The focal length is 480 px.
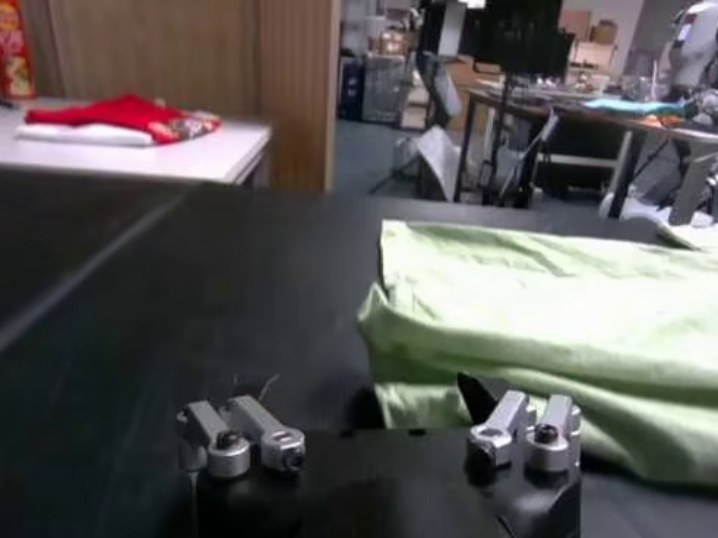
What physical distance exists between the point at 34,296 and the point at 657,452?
1.256ft

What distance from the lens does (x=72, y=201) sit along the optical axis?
1.640 ft

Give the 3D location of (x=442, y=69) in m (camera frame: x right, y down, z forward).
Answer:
(0.605, -1.449, 3.496)

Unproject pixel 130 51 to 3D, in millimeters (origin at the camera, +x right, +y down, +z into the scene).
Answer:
(-585, -556, 1217)

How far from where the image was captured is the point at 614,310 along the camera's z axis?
14.59 inches

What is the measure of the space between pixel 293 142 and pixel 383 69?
528.0 cm

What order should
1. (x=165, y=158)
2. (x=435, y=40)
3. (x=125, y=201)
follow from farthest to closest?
1. (x=435, y=40)
2. (x=165, y=158)
3. (x=125, y=201)

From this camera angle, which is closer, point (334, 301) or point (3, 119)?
point (334, 301)

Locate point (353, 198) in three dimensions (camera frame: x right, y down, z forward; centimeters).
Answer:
(-0.7, -8.5, 57.8)

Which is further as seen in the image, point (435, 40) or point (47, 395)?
point (435, 40)

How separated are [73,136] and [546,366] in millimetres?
755

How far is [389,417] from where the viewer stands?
23.6 centimetres

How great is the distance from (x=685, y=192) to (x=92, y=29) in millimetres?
1871

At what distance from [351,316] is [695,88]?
9.070ft

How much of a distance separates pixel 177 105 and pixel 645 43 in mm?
7363

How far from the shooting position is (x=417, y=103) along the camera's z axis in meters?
5.652

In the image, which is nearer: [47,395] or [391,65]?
[47,395]

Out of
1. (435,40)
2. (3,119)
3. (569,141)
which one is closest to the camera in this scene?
(3,119)

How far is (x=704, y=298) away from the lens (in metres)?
0.397

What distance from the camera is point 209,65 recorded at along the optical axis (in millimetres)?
1282

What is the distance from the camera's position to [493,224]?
546mm

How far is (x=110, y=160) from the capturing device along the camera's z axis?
25.95 inches

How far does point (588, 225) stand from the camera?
56.8cm
